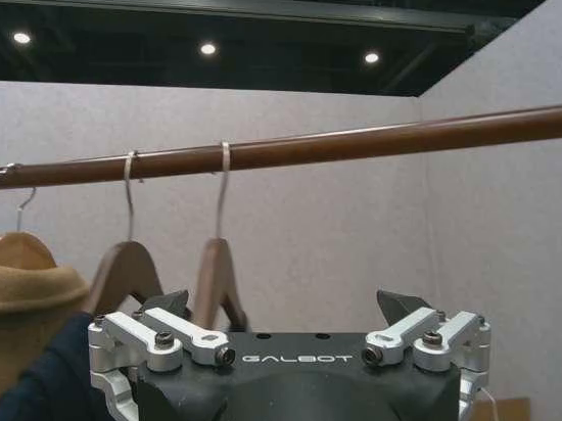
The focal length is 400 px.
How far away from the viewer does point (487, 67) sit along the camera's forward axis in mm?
1693

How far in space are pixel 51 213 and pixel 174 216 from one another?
569 millimetres

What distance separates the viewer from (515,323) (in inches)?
61.59

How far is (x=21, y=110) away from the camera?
1.860 m

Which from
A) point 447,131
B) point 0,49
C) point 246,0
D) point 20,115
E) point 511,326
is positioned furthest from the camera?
point 0,49

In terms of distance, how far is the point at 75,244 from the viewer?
183.9 cm

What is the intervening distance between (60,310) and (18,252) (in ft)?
0.239

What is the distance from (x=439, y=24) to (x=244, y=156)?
4.211m

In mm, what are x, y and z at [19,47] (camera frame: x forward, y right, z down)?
(4568, -3101, -1939)

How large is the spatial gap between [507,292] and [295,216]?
963 mm

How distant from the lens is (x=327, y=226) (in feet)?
6.672

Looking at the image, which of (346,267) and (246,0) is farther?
(246,0)

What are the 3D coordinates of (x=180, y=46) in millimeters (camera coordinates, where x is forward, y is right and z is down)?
(4970, -1273, -2076)

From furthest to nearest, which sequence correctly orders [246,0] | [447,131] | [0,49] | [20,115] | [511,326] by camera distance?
[0,49] → [246,0] → [20,115] → [511,326] → [447,131]

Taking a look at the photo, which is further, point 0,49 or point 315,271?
point 0,49

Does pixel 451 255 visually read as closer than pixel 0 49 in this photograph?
Yes

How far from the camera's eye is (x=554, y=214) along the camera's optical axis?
1400 mm

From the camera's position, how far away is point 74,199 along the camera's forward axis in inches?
73.22

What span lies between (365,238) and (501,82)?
0.906 meters

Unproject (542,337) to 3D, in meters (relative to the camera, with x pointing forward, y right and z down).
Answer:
(1.449, 0.922, 0.450)

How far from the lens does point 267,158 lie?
0.334 m

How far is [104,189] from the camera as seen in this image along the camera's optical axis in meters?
1.875

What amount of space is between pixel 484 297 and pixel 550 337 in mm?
319
